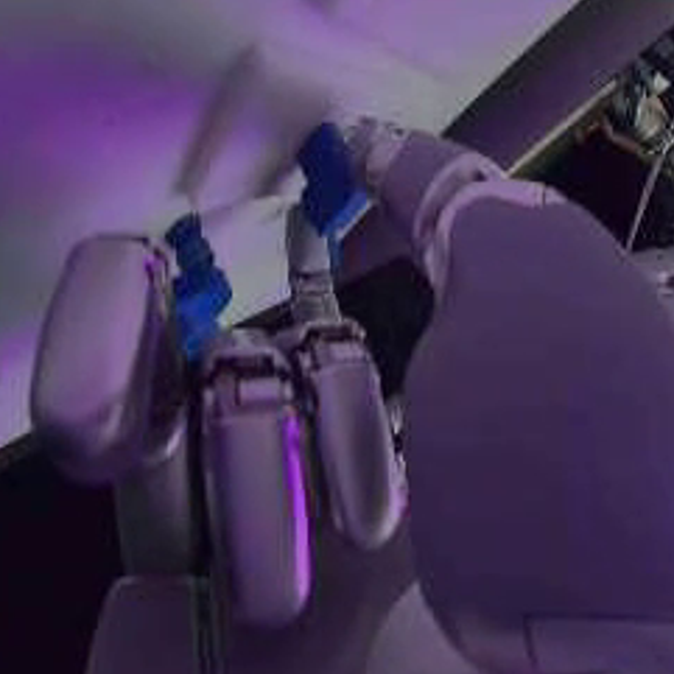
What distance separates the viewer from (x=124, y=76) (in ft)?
0.225

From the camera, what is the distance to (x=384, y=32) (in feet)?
0.309

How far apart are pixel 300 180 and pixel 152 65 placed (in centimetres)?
8.8

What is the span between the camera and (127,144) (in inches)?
3.35

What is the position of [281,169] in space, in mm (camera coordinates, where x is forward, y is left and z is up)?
(137, 22, 50)

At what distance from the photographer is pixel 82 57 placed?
57 mm

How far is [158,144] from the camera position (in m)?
0.092

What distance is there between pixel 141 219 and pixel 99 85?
5.3cm

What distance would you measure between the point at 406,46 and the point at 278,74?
45mm

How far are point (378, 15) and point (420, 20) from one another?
0.020 metres

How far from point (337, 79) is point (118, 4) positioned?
0.074 m

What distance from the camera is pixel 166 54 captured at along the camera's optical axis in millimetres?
71

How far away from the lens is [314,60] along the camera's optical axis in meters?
0.098

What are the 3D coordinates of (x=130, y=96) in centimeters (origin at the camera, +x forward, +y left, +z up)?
(7.4, 4.9, 4.2)

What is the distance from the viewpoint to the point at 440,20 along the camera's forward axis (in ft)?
0.340

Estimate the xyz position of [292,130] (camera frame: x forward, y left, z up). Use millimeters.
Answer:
(120, 16, 55)

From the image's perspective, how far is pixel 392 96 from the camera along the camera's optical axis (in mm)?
139
